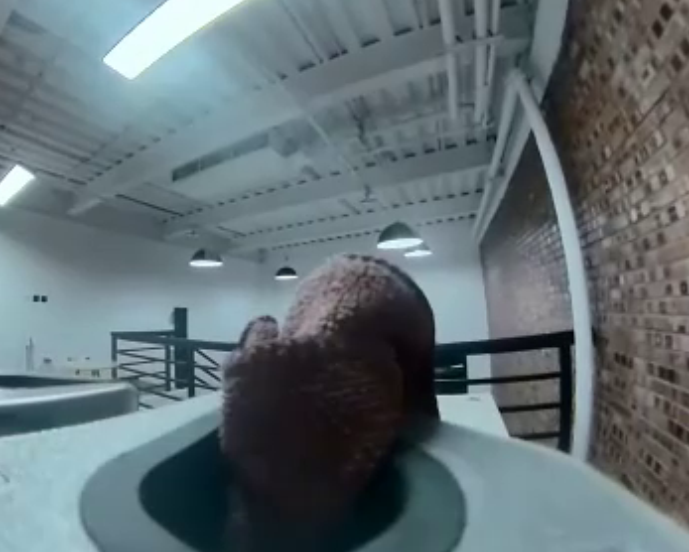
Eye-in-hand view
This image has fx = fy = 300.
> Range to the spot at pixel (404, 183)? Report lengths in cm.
356.9 cm
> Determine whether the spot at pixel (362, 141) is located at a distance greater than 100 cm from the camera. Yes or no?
yes
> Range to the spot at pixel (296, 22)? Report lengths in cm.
150.6 cm
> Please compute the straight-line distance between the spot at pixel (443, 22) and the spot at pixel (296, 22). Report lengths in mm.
914 mm
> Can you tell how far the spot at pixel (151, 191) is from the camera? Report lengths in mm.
3684 mm
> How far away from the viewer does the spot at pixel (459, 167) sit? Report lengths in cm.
335.6 cm
